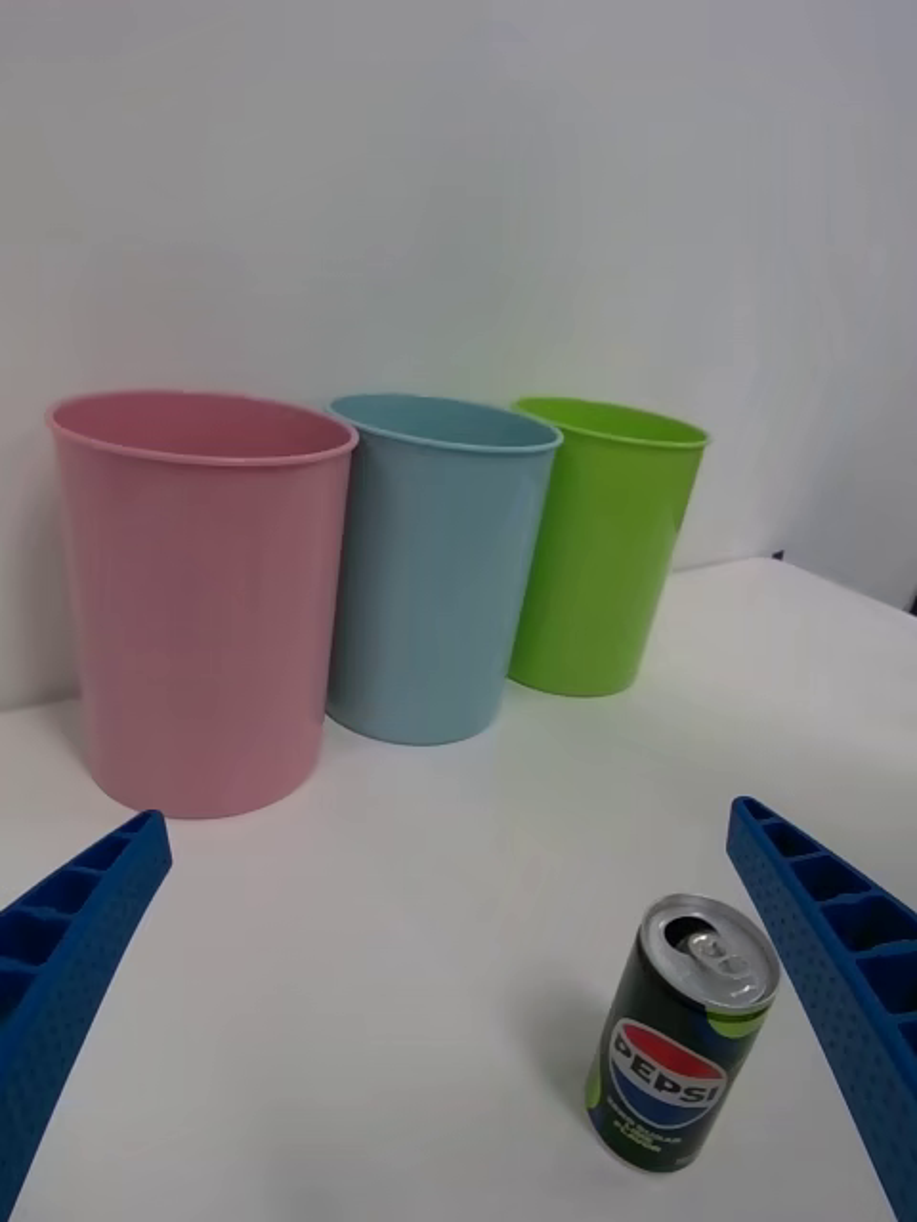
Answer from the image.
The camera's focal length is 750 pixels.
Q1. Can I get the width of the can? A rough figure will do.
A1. About 50 mm across.

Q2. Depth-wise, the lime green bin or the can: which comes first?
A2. The can is closest.

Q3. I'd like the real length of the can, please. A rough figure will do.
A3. around 112 mm

